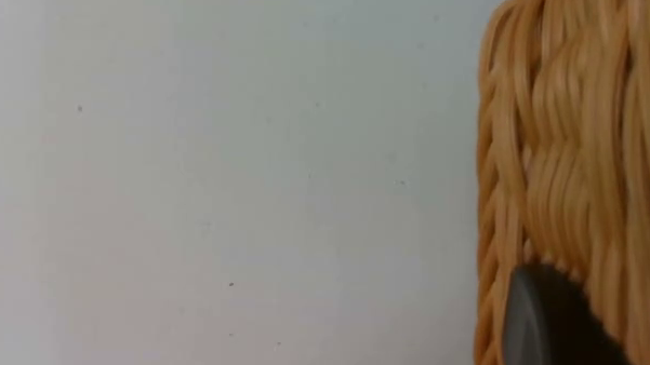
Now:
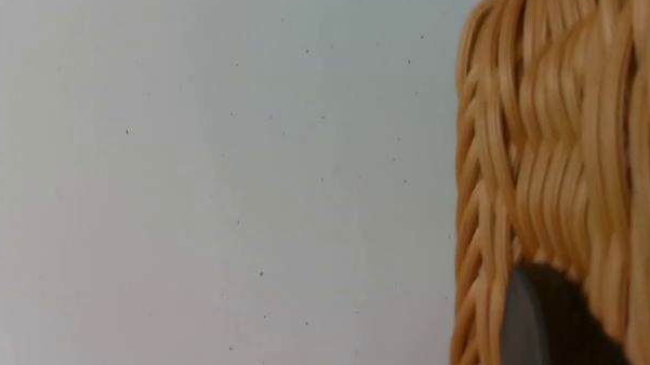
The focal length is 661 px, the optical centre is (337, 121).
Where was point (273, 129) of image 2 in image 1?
[258, 109]
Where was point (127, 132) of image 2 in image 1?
[85, 104]
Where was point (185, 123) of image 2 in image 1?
[155, 97]
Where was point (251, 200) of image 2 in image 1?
[228, 191]
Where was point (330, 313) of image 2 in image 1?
[311, 324]
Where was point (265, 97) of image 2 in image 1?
[251, 72]
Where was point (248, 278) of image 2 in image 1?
[220, 281]
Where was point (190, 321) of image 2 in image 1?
[150, 330]
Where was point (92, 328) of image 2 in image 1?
[32, 337]
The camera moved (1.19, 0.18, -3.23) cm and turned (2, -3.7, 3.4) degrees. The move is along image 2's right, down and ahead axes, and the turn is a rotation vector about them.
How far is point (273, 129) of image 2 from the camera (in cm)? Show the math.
Match in image 1: (258, 109)
Lens distortion: small
Without the rotation = (258, 109) rotated by (-2, 3.7, -3.4) degrees = (301, 135)
Parallax in x = 301 - 273 = 28 px
Pixels from centre = 301 - 337 = -36 px
Depth = (focal length × move right - pixels from centre × move ahead) / parallax = (661 × 1.19 - (-36) × (-3.23)) / 28 = (786.59 - 116.28) / 28 = 670.31 / 28 = 23.9 cm
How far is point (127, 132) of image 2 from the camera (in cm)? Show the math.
Match in image 1: (85, 104)
Lens distortion: small
Without the rotation = (85, 104) rotated by (-2, 3.7, -3.4) degrees = (133, 141)
Parallax in y = 141 - 132 = 9 px, too small to triangulate
Depth by eye ≈ 22.3 cm
